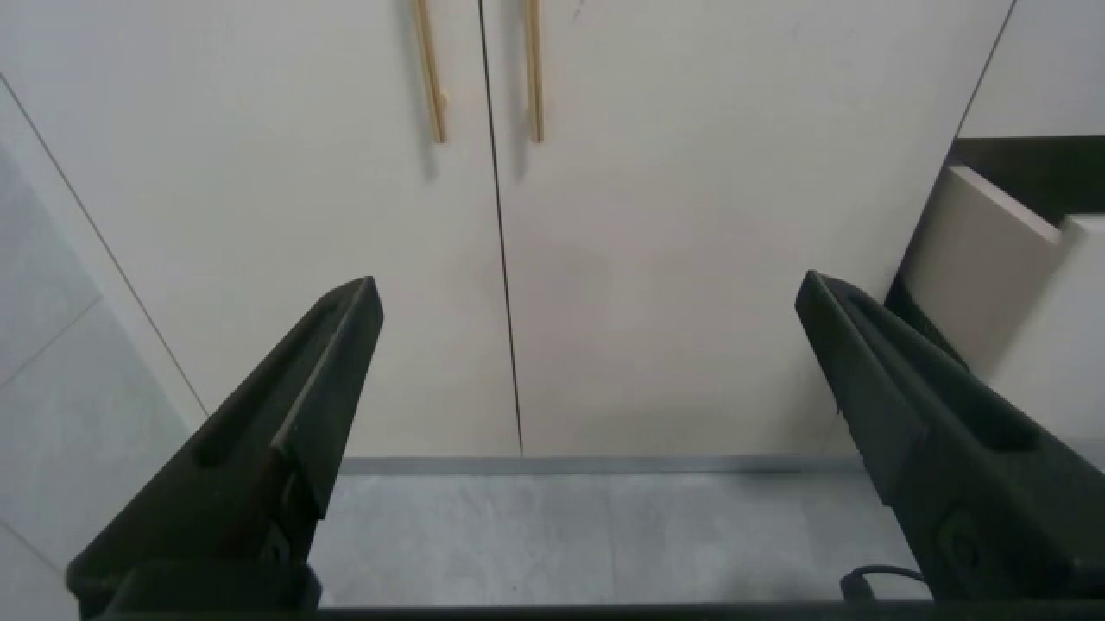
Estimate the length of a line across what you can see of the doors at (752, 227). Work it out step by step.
Physical span ≈ 40.0 cm
Edge pixels: (505, 227), (912, 227)
Span in pixels = 912 − 505 = 407 px
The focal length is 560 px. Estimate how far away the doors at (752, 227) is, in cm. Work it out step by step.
Depth = focal length × physical span / span in pixels = 560 × 40.0 / 407 = 55.0 cm
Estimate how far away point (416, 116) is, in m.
0.474
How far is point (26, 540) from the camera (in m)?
0.517
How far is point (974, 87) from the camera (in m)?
0.464
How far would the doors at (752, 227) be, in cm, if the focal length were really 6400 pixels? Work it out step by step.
Depth = focal length × physical span / span in pixels = 6400 × 40.0 / 407 = 629.0 cm
